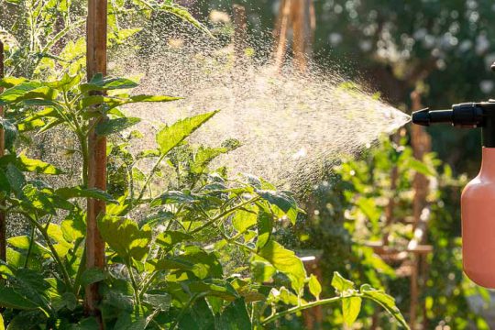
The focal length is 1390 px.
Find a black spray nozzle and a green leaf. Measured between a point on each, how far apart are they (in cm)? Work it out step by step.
Black spray nozzle: pixel (452, 115), depth ~ 141.1 cm
Green leaf: pixel (85, 193), depth ~ 139.2 cm
Difference in the image plane ~ 37.9 cm
Depth difference = 141.1 - 139.2 = 1.9 cm
Total distance = sqrt(difference in the image plane**2 + depth difference**2) = sqrt(37.9**2 + 1.9**2) = 37.9 cm
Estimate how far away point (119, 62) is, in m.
1.713
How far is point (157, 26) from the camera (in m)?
1.741
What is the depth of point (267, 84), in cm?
175.0
